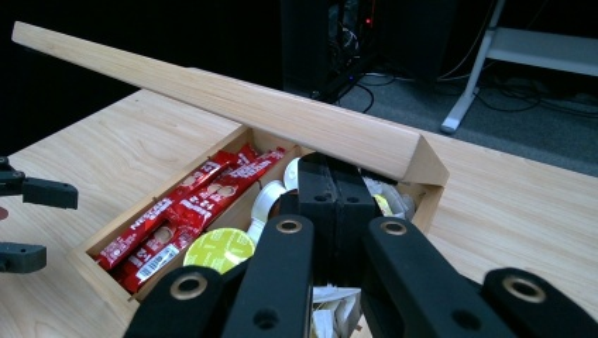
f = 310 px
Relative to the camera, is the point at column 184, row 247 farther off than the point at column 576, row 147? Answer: no
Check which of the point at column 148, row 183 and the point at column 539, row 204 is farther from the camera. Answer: It's the point at column 148, row 183.
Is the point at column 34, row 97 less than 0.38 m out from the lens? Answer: no
